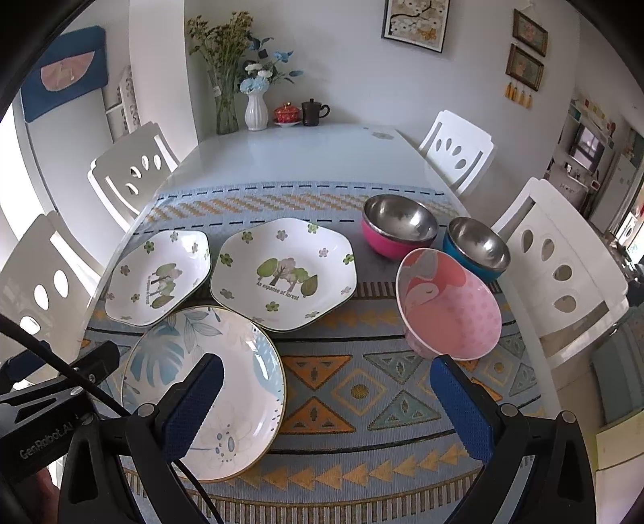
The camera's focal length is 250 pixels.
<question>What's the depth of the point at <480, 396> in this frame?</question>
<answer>~7.1 cm</answer>
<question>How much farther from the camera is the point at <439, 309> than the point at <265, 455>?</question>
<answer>~11.6 cm</answer>
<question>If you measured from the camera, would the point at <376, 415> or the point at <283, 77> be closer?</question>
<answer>the point at <376, 415></answer>
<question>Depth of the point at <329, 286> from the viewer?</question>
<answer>~32.3 cm</answer>
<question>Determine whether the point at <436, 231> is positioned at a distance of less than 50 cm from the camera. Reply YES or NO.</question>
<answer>YES</answer>
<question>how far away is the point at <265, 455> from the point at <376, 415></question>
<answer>~12.3 cm</answer>
